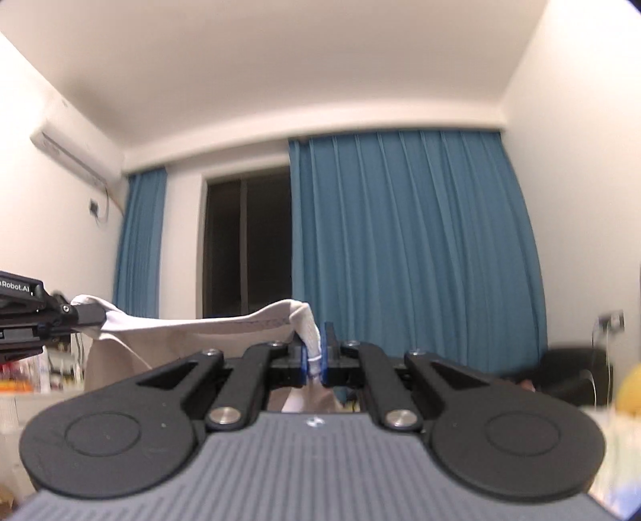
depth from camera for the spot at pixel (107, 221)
Close to 74.0 in.
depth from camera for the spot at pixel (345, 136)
Close to 79.1 in.
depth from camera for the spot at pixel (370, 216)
Close to 72.8 in.
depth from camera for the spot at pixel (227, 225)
Close to 85.6 in.
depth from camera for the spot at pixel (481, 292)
Close to 64.8 in.
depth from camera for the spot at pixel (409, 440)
Close to 1.9 in.
